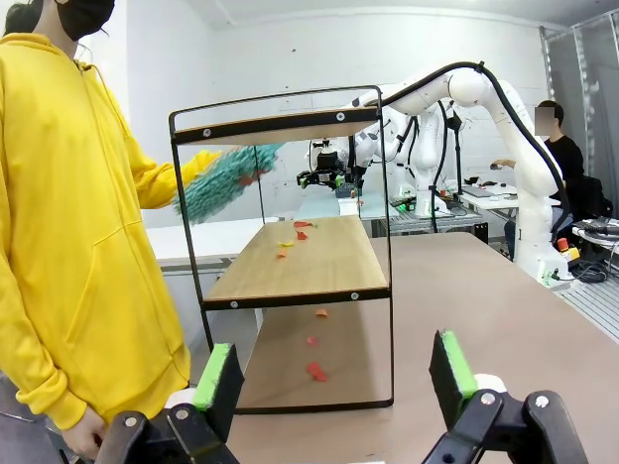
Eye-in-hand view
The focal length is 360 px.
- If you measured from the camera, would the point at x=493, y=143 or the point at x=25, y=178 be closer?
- The point at x=25, y=178.
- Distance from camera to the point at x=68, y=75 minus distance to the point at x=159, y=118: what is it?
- Roughly -175.9 centimetres.
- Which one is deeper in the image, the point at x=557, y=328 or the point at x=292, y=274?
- The point at x=557, y=328.
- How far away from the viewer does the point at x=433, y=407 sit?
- Roughly 38.2 centimetres.
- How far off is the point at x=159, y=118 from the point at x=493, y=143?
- Roughly 335.7 centimetres.
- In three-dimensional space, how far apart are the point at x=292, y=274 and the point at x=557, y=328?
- Roughly 46.0 centimetres.
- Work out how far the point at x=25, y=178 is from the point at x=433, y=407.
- Roughly 56.5 centimetres.
